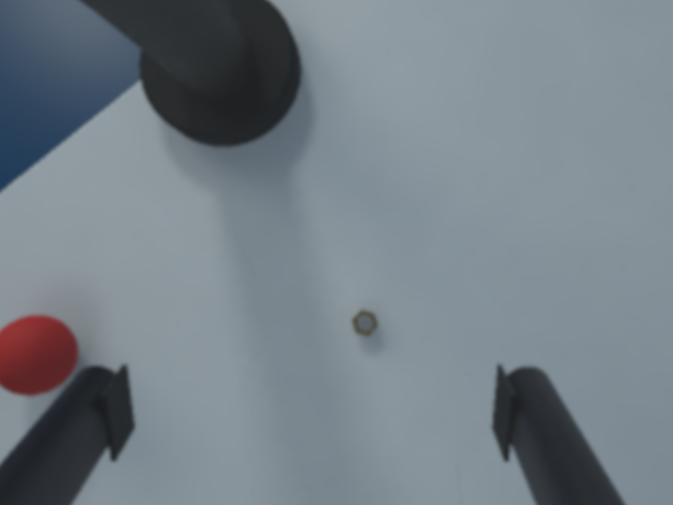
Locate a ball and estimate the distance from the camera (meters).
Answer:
(33,355), 0.302 meters

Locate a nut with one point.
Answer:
(373, 323)

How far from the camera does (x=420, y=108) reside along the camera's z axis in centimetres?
32.8

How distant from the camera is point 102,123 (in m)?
0.349

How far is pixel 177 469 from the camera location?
0.330 m

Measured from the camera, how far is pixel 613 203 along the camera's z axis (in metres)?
0.313

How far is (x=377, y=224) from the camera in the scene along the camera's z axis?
0.327 meters

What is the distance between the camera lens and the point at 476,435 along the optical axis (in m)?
0.313

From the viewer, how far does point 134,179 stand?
0.345m
